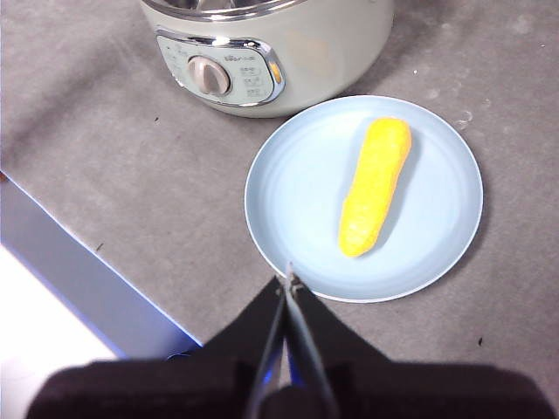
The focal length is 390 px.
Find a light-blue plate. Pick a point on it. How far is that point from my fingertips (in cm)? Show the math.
Where the fingertips would meet: pixel (286, 284), depth ≈ 13.4 cm
Light-blue plate: pixel (301, 170), depth ≈ 37.8 cm
Ahead = object depth − fingertip depth = 37.8 − 13.4 = 24.4 cm
Right of the fingertips ≈ 1.5 cm
Down from the fingertips ≈ -6.2 cm
Distance = √(ahead² + right² + down²) = √(24.4² + 1.5² + (-6.2)²) = 25.2 cm
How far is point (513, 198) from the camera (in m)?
0.332
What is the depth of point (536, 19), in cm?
40.8
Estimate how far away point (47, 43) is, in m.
0.558
